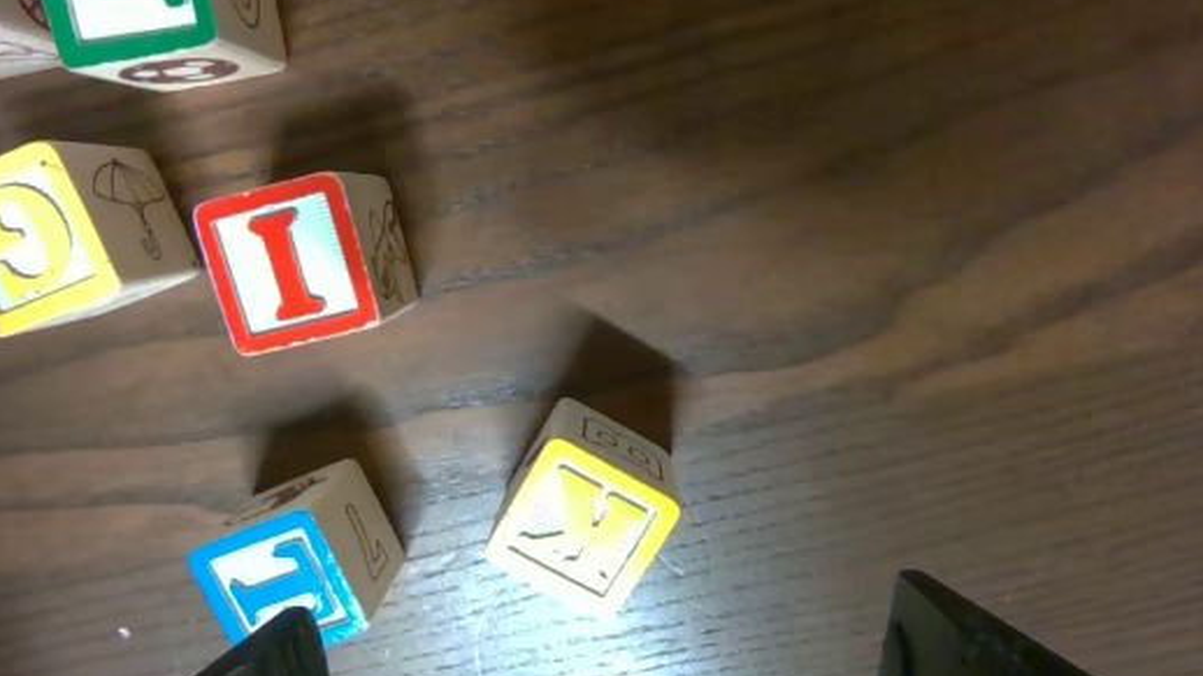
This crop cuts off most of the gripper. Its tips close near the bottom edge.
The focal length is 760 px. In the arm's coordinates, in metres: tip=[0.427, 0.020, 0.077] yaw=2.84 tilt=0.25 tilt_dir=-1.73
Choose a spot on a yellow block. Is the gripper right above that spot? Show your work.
Yellow block: at (586, 521)
Going straight down, the gripper lands at: (593, 502)
Offset right in the image ≈ -0.002 m
Offset up in the image ≈ -0.005 m
Image right, in the arm's axes = (cos(yaw), sin(yaw)) = (cos(2.84), sin(2.84)) = (-0.955, 0.297)
Image up, in the arm's axes = (-sin(yaw), cos(yaw)) = (-0.297, -0.955)
Move = offset right · image right + offset up · image up = -0.002 · (-0.955, 0.297) + (-0.005) · (-0.297, -0.955) = (0.003, 0.004) m
Goal = tip + move = (0.427, 0.020) + (0.003, 0.004) = (0.430, 0.024) m
Length of the move = √(0.003² + 0.004²) = 0.005 m
Lined up (within 0.02 m)? 0.005 < 0.02, so yes
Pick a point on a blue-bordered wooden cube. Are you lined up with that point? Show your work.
Blue-bordered wooden cube: at (307, 554)
Going straight down, the gripper lands at: (593, 502)
Offset right in the image ≈ -0.059 m
Offset up in the image ≈ -0.013 m
Image right, in the arm's axes = (cos(yaw), sin(yaw)) = (cos(2.84), sin(2.84)) = (-0.955, 0.297)
Image up, in the arm's axes = (-sin(yaw), cos(yaw)) = (-0.297, -0.955)
Move = offset right · image right + offset up · image up = -0.059 · (-0.955, 0.297) + (-0.013) · (-0.297, -0.955) = (0.060, -0.005) m
Goal = tip + move = (0.427, 0.020) + (0.060, -0.005) = (0.487, 0.015) m
Length of the move = √(0.060² + (-0.005)²) = 0.060 m
Lined up (within 0.02 m)? 0.060 ≥ 0.02, so no
